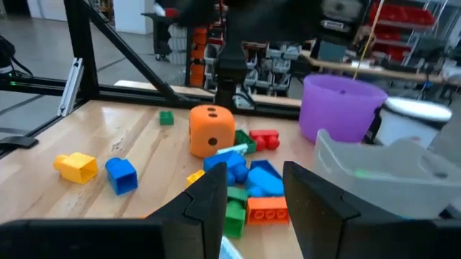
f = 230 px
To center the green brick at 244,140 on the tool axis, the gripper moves 1.5 centimeters right and 13.0 centimeters down.
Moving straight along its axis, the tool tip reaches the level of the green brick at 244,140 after 34.3 centimeters.
